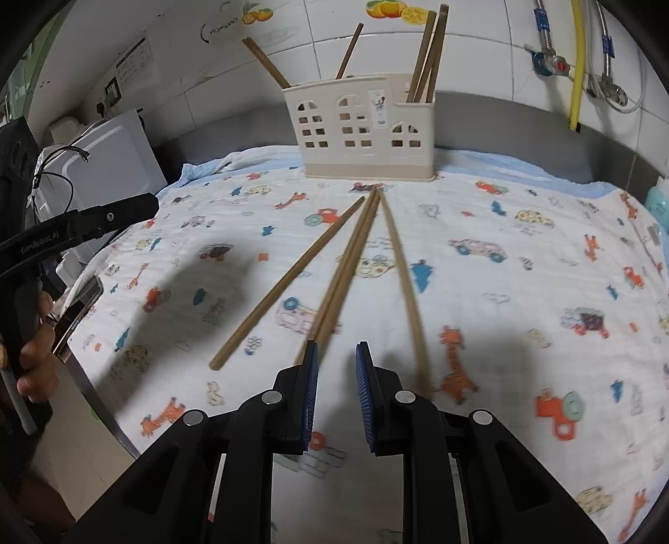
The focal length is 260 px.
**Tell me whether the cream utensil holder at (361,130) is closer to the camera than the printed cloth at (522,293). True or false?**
False.

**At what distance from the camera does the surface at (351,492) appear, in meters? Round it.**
0.10 meters.

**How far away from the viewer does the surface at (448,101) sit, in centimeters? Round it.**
30 centimeters.

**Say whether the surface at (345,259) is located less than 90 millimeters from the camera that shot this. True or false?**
False.

